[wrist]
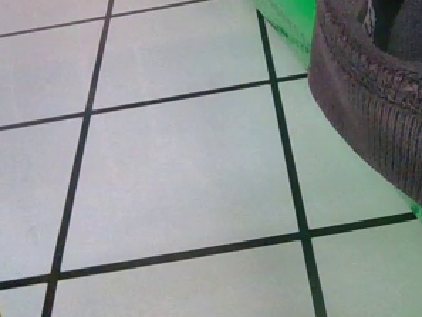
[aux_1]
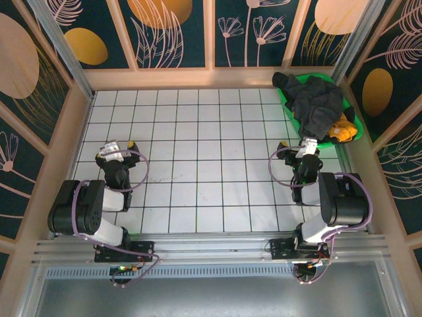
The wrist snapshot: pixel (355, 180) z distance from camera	23.4cm
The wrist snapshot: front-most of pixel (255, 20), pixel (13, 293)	pixel (13, 293)
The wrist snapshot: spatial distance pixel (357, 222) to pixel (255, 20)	16.4cm
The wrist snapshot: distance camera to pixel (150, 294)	21.7cm
